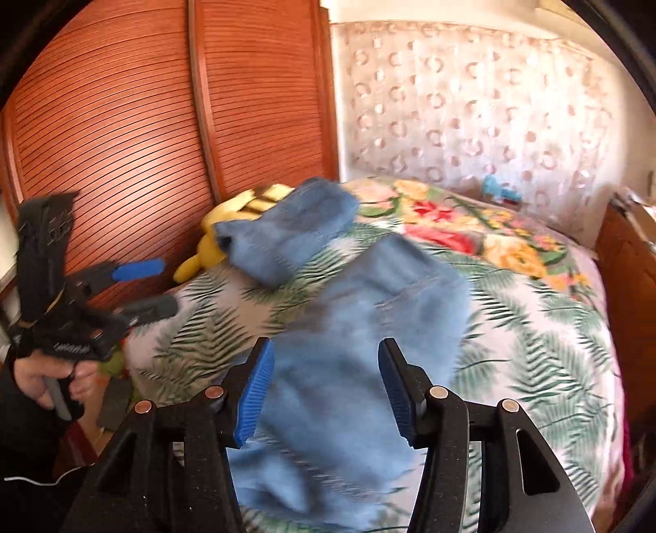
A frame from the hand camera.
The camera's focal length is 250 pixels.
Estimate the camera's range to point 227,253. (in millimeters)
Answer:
398 mm
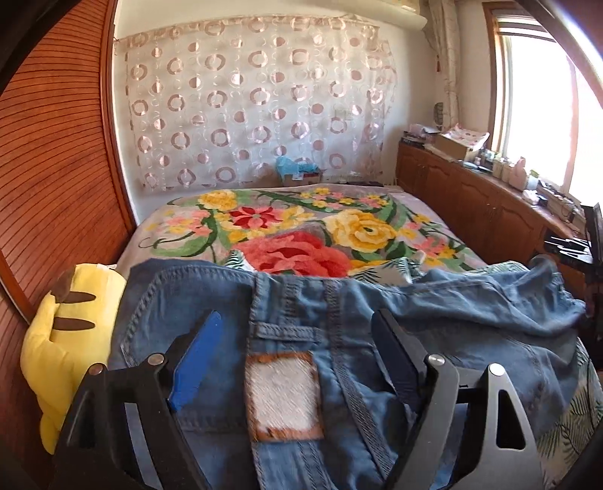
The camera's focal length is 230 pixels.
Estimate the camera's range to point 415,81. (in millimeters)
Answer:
1493 mm
